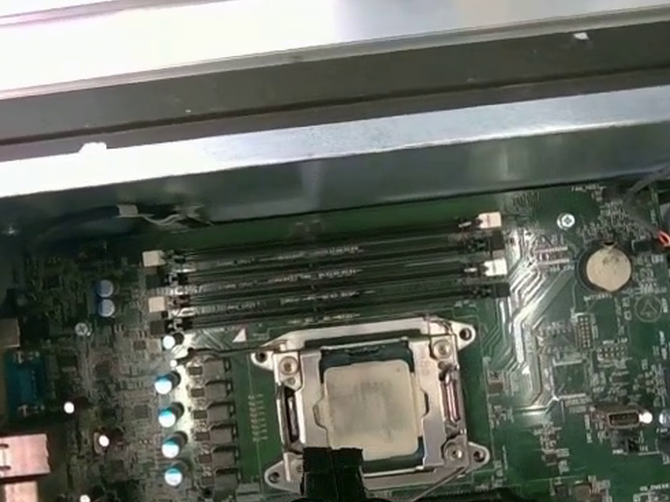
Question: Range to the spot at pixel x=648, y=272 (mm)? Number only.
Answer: 256

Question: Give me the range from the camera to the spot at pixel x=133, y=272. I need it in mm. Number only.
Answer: 247

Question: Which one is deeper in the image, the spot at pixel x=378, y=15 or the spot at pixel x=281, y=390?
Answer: spot at pixel x=378, y=15

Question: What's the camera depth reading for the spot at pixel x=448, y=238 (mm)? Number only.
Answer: 250

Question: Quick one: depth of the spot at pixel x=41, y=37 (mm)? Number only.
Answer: 274

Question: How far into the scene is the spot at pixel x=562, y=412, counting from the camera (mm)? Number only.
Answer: 251

